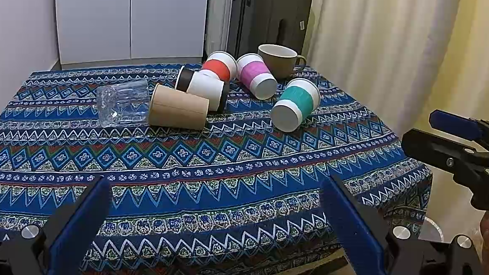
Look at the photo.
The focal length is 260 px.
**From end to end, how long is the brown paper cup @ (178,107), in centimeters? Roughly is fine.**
About 9 centimeters.

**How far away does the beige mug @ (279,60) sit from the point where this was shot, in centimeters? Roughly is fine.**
About 59 centimeters.

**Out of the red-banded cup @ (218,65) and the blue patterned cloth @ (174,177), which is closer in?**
The blue patterned cloth.

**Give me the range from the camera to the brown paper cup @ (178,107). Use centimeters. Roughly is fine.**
About 39 centimeters.

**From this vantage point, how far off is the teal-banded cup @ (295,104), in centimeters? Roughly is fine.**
About 41 centimeters.

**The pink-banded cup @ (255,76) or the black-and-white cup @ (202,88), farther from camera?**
The pink-banded cup.

